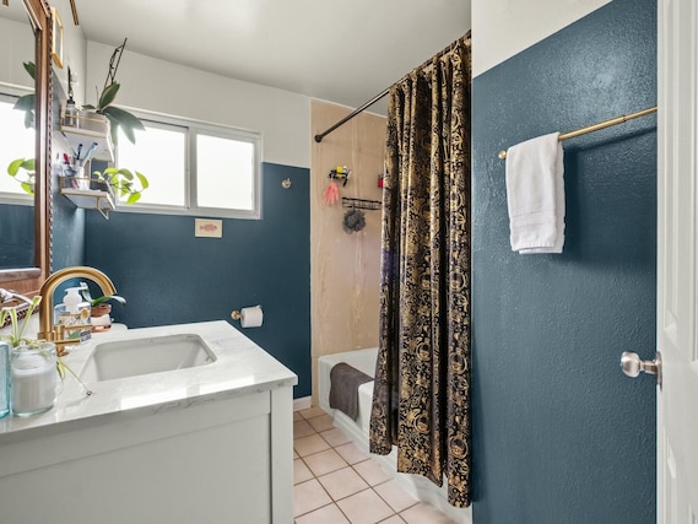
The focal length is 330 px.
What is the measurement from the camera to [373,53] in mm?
2088

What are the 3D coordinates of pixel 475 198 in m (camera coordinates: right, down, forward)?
(0.50, -0.25, 1.31)

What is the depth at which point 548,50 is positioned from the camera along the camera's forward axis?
3.46 ft

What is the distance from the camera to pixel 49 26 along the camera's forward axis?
1148mm

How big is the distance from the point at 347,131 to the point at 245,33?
44.1 inches

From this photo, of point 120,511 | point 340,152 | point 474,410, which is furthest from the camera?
point 340,152

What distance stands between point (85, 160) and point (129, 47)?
1.00 m

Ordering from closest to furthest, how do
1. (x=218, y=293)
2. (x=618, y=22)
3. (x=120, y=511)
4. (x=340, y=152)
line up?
(x=120, y=511), (x=618, y=22), (x=218, y=293), (x=340, y=152)

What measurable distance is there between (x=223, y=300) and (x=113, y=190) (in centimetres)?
95

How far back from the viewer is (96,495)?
2.19 ft

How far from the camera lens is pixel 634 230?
865 millimetres

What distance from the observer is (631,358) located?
67 cm

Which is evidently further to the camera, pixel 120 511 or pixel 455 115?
pixel 455 115

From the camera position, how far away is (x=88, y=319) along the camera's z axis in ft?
3.77

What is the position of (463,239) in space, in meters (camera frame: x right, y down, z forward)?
(0.47, -0.09, 1.37)

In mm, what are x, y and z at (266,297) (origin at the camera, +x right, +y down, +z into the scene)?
(-621, 267, 2522)

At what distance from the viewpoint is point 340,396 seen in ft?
7.58

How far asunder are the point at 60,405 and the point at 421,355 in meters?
1.30

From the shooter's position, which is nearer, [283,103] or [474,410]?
[474,410]

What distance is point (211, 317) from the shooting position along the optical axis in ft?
7.60

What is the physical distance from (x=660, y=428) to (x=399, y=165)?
1.50 m

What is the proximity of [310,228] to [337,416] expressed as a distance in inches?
56.1

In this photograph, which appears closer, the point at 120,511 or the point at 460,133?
the point at 120,511
